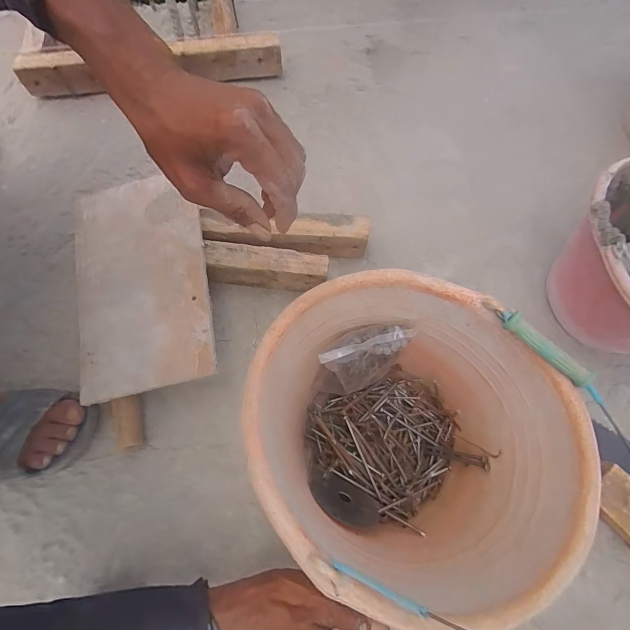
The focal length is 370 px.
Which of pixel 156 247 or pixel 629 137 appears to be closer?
pixel 156 247

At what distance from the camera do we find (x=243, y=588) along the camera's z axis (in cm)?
35.3

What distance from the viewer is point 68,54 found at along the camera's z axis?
65.3 cm

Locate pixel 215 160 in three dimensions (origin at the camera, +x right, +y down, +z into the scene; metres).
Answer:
(-0.065, -0.101, 0.244)

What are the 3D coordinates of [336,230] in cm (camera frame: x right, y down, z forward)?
(3.2, -12.6, 55.4)

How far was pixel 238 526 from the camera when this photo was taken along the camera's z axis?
0.461 m

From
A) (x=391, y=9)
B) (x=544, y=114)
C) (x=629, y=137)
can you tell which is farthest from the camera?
(x=391, y=9)

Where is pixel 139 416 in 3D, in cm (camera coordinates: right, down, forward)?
(-23.2, 13.5, 49.3)

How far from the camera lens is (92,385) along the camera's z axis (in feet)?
1.537

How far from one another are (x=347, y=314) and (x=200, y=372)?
0.203 metres

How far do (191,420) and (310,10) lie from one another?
0.929 m

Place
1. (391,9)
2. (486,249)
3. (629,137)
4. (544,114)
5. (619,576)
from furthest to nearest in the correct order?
(391,9), (544,114), (629,137), (486,249), (619,576)

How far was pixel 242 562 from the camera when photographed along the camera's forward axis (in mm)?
442

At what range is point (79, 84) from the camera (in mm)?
677

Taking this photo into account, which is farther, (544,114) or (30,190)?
(544,114)

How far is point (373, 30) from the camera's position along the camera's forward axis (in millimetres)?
807

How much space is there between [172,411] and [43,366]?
0.646 feet

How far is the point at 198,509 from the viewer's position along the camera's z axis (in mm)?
469

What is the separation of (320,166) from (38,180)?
498 mm

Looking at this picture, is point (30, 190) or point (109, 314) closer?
point (109, 314)

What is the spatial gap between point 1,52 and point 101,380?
78.3cm

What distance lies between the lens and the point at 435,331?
0.399 meters

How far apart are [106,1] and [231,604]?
48.3 centimetres
